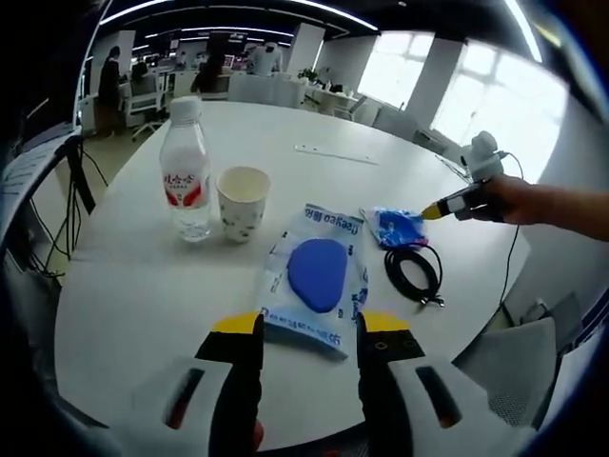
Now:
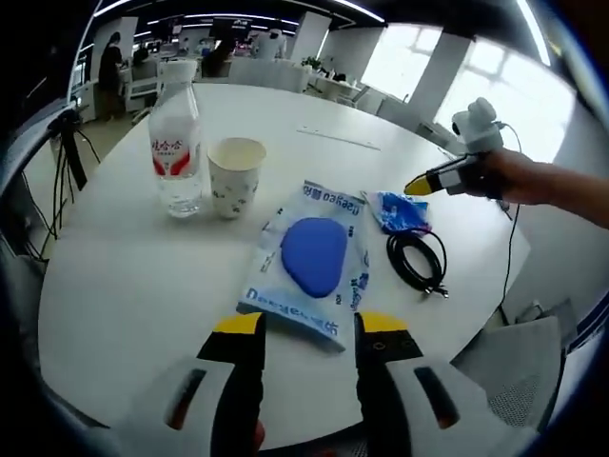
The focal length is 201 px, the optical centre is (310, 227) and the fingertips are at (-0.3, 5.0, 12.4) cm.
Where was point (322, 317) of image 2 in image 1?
[326, 329]
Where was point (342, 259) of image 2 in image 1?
[343, 276]
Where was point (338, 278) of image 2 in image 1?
[340, 294]
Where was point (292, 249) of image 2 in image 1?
[297, 270]
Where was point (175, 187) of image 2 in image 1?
[187, 215]
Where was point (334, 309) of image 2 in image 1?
[337, 323]
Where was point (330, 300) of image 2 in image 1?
[333, 314]
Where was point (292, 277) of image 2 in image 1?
[298, 295]
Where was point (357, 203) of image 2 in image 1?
[355, 222]
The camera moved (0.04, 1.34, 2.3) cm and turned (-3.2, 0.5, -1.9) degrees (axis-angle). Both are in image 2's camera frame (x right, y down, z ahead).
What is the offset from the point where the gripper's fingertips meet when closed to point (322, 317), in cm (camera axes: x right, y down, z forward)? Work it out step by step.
Same point in image 1: (326, 329)
Lens distortion: small
Without the rotation = (326, 329) rotated by (3.2, -0.5, 1.9) degrees = (321, 316)
Shift in x = 321 - 322 = -1 px, too small to triangulate
Depth by eye ~ 17.4 cm
Right of the camera ~ 1.1 cm
Down from the camera ~ 8.4 cm
From the fingertips = (right, down, depth) - fingertips = (1.1, 8.4, 17.4) - (-0.3, 5.0, 12.4) = (1.4, 3.4, 5.0) cm
Between the fingers? no
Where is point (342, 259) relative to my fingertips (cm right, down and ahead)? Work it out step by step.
Same point in image 1: (343, 276)
Lens distortion: small
Without the rotation = (343, 276) rotated by (3.2, -0.5, 1.9) degrees = (339, 265)
Shift in y = 265 - 259 = 6 px, too small to triangulate
Depth by eye ~ 23.0 cm
Right of the camera = (x - centre x) * depth / focal length = (342 - 310) * 23.0 / 201 = 3.7 cm
Down from the camera = (y - centre y) * depth / focal length = (259 - 227) * 23.0 / 201 = 3.7 cm
From the fingertips = (right, down, depth) - fingertips = (3.7, 3.7, 23.0) - (-0.3, 5.0, 12.4) = (4.0, -1.3, 10.6) cm
Between the fingers? no
